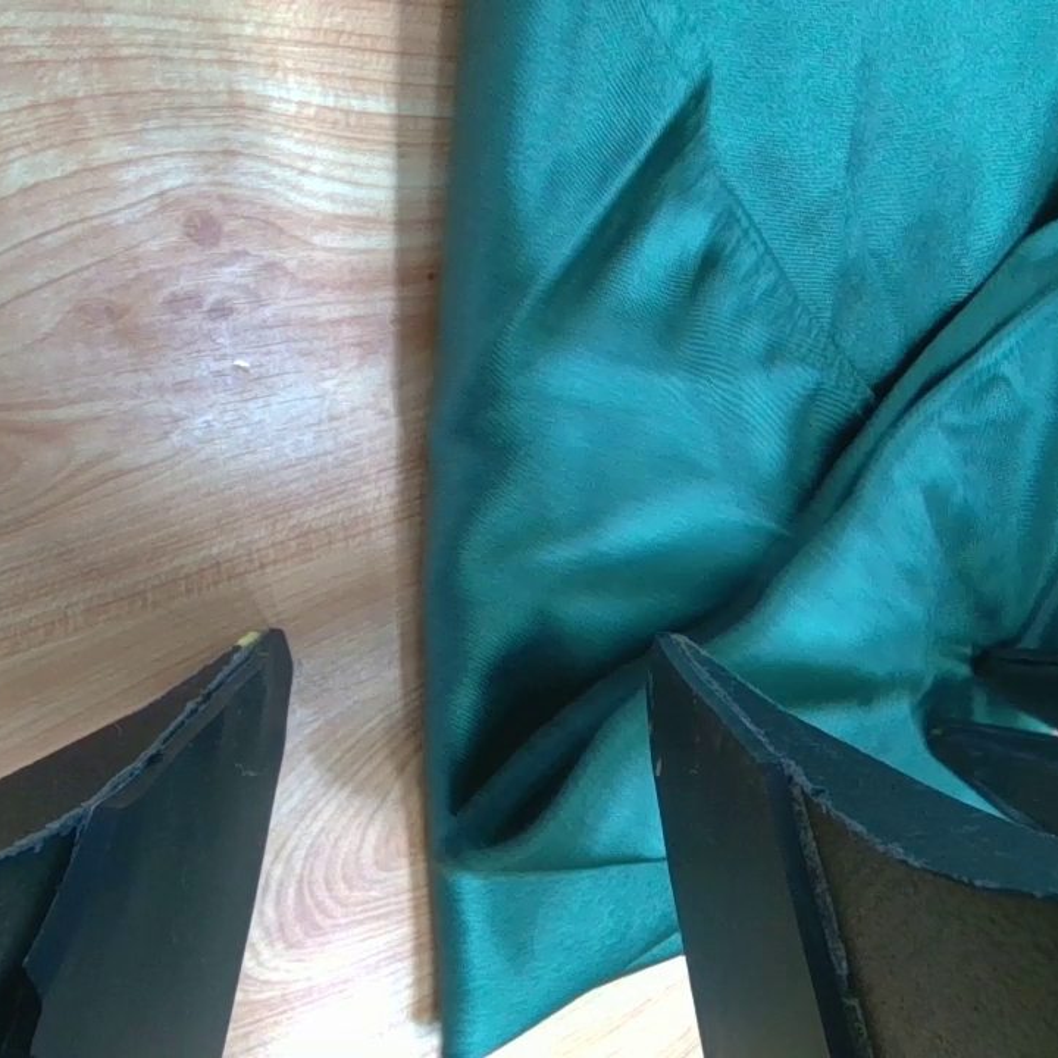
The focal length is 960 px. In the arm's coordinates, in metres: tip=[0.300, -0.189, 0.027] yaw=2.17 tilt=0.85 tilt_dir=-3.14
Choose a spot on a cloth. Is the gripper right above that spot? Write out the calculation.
Cloth: at (832, 215)
Where the gripper would land: (401, 625)
Gap right in the picture ≈ 0.106 m
Gap up in the picture ≈ 0.077 m
Picture right, in the arm's axes = (cos(yaw), sin(yaw)) = (cos(2.17), sin(2.17)) = (-0.564, 0.826)
Picture up, in the arm's axes = (-sin(yaw), cos(yaw)) = (-0.826, -0.564)
Move = gap right * picture right + gap up * picture up = 0.106 * (-0.564, 0.826) + 0.077 * (-0.826, -0.564) = (-0.123, 0.044) m
Target = tip + move = (0.300, -0.189) + (-0.123, 0.044) = (0.177, -0.145) m
Length of the move = sqrt((-0.123)^2 + 0.044^2) = 0.131 m
Lined up (within 0.02 m)? 0.131 >= 0.02, so no
